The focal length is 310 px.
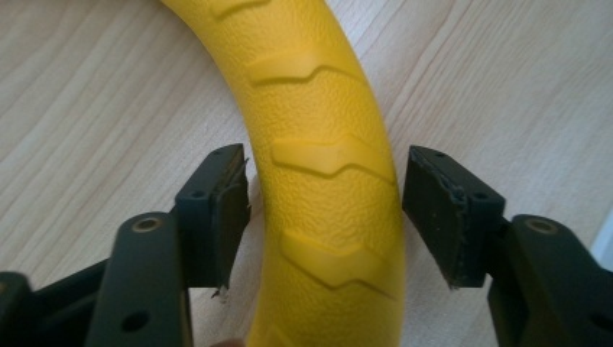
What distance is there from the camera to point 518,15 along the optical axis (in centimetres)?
13.9

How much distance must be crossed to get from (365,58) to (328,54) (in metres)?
0.057

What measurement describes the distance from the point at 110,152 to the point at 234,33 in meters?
0.081

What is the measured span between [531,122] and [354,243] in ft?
0.344

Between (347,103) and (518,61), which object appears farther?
(518,61)

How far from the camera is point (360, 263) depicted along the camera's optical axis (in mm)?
80

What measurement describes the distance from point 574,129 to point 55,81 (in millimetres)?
222

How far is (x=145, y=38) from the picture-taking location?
0.138 m

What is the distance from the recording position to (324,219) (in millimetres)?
80

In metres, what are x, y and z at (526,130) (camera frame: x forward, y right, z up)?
(0.131, 0.092, 0.018)

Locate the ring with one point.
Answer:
(326, 158)

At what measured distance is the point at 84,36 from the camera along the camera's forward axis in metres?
0.138

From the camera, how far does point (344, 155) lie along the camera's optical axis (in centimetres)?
8.2

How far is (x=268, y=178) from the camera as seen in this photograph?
0.285 ft

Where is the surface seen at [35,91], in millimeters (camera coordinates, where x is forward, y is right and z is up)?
(134, -117, 35)

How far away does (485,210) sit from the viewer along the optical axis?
72 millimetres

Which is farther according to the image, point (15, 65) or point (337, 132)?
point (15, 65)
